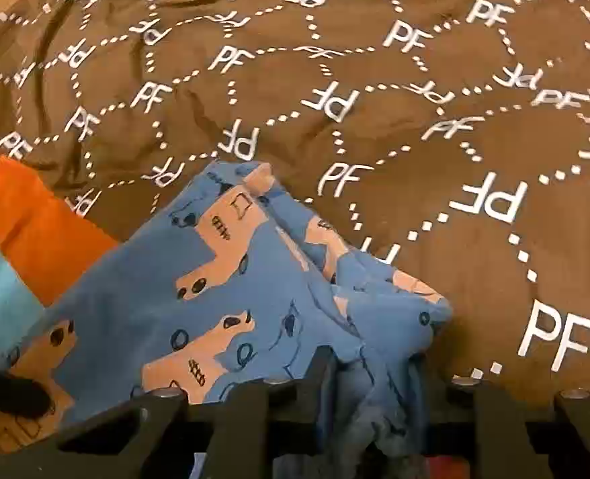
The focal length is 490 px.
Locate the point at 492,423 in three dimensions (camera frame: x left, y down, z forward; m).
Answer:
(-0.032, 0.031, 0.076)

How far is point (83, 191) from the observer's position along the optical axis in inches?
15.37

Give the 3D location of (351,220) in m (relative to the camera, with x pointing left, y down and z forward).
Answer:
(-0.030, -0.011, 0.273)

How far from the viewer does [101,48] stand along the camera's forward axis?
1.332ft

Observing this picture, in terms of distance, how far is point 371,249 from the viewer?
0.810ft

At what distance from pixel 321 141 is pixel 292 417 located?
0.261 meters

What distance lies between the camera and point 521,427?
0.072 meters

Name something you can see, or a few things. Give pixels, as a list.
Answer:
- pants [204, 301]

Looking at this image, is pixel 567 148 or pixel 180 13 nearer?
pixel 567 148

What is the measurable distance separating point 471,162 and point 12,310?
318mm

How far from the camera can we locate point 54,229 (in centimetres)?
36.4

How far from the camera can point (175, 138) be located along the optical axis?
1.261 feet

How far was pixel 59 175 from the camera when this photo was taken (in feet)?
1.274

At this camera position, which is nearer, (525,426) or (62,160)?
(525,426)

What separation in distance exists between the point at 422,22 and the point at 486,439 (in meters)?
0.378

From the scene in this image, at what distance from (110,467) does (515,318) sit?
0.585 feet

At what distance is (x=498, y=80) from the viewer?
33.9 centimetres

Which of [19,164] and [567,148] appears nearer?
[567,148]
